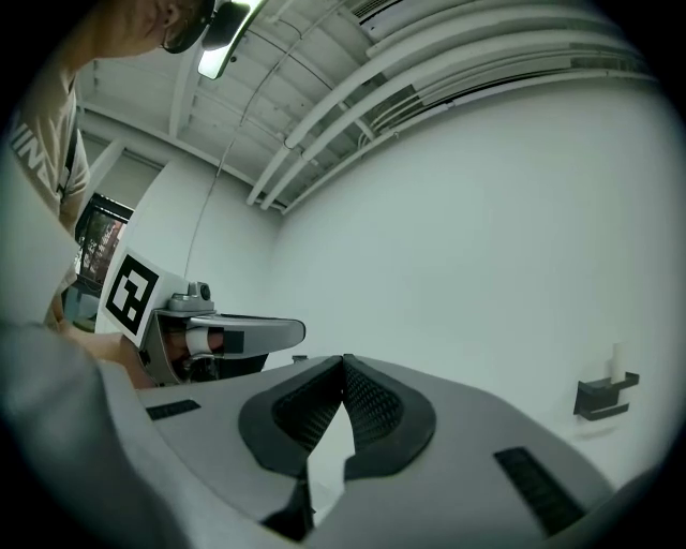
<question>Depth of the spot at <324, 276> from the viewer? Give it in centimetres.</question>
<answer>97.4 cm.</answer>
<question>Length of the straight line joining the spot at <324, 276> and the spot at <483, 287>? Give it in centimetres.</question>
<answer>79.0 cm.</answer>
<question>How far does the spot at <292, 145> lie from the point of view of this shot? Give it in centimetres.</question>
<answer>101.8 cm.</answer>
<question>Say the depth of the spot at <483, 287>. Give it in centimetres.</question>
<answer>40.9 cm.</answer>
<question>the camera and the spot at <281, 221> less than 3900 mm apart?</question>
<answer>Yes.</answer>
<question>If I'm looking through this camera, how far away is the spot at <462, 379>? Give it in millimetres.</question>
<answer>368 mm.</answer>
